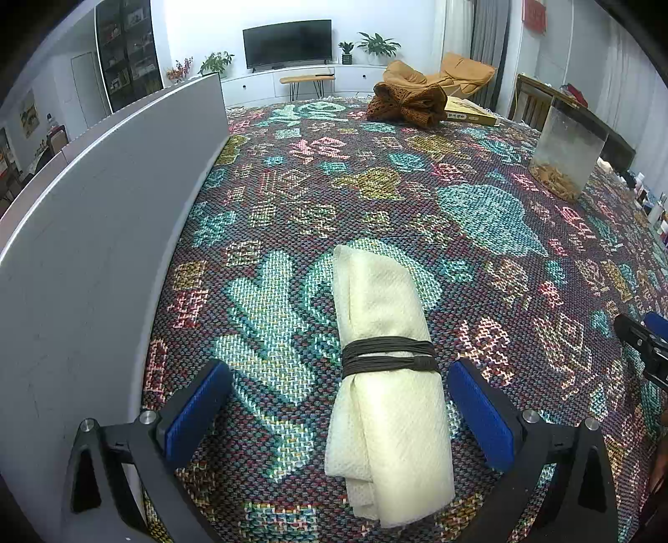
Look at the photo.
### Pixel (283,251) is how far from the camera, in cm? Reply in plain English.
From the viewpoint of this photo, pixel (283,251) is 15.1 centimeters away.

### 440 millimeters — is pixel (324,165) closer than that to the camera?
yep

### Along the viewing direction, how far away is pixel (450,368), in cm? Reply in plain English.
From the viewpoint of this photo, pixel (450,368) is 10.2 centimeters away.

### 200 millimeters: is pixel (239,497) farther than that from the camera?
nope

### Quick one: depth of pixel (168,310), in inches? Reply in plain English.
Relative to the camera, pixel (168,310) sits at a depth of 4.9 inches.

